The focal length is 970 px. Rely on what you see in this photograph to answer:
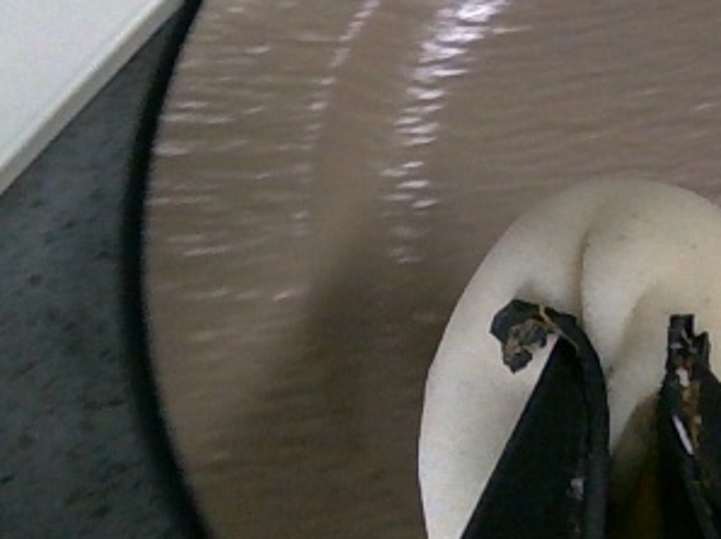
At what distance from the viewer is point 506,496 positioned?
0.08 meters

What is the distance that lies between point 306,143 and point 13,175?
0.08m

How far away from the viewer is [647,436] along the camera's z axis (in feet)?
0.27

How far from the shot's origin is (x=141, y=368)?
0.16m

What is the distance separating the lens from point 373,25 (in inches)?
7.33

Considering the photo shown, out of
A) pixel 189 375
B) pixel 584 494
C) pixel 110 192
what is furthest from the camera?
pixel 110 192

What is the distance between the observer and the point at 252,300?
17.1 cm

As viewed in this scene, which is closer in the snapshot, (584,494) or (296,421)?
(584,494)

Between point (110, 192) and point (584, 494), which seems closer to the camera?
point (584, 494)

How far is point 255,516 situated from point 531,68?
0.10 meters

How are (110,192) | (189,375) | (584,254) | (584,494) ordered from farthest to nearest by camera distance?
(110,192) > (189,375) > (584,254) > (584,494)

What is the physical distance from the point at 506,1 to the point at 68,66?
0.358 feet

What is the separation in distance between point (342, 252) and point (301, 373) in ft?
0.08

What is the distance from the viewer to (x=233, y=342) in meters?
0.17

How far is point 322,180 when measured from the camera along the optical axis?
0.18 metres

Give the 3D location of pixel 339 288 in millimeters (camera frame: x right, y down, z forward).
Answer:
(-3, 3, 176)

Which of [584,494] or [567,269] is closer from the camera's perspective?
[584,494]

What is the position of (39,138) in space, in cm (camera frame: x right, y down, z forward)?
(-7.1, -3.0, 23.0)

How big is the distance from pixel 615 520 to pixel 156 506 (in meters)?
0.14

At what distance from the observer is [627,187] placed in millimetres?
100

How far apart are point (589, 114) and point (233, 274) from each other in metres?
0.07

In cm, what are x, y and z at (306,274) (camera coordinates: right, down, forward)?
(-0.9, 0.1, 17.5)

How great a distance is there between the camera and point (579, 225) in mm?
97
